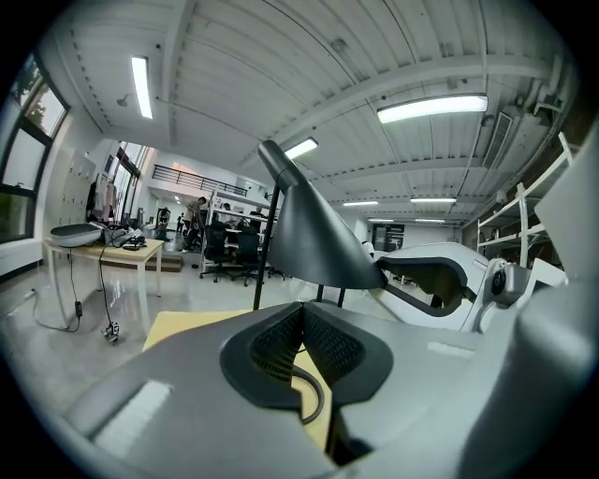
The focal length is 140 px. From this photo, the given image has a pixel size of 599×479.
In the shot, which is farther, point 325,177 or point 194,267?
point 325,177

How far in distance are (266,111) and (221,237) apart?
7.253 meters

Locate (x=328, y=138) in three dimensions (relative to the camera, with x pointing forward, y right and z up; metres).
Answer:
(6.844, 1.218, 5.220)

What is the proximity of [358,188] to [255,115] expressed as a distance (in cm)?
1029.5

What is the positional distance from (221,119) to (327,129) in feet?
18.446

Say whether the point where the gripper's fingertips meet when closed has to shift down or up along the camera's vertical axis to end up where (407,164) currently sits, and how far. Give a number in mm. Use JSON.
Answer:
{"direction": "up", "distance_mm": 4415}

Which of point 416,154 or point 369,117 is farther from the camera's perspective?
point 416,154

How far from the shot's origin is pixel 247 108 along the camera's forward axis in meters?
4.994

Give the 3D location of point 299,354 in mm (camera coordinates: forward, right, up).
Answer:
(1047, -52, -1086)

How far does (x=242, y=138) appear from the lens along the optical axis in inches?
289.71

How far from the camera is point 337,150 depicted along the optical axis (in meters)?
7.725

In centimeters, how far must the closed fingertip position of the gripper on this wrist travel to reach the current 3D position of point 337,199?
1575.2

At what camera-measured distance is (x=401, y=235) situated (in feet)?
45.434

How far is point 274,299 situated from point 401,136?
10.356 metres

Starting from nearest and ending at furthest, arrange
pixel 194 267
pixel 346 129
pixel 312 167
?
pixel 346 129, pixel 194 267, pixel 312 167

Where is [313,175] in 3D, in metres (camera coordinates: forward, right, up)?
(11.442, 0.619, 4.976)

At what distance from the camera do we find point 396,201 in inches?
491.10

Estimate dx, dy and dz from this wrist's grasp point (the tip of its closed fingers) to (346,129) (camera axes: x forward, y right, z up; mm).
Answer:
(5793, 2012, 5221)

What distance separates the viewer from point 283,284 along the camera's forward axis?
8.758m

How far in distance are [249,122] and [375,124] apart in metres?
6.261

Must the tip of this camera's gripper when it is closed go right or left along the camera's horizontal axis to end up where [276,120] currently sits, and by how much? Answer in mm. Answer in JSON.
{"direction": "left", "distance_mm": 1455}

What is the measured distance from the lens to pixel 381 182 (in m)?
10.476

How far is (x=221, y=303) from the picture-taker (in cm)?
514.9

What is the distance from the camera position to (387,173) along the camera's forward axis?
8277 mm

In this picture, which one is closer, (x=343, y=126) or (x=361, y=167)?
(x=343, y=126)

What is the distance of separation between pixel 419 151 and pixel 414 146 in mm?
557

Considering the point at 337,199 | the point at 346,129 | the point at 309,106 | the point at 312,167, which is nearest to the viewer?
the point at 309,106
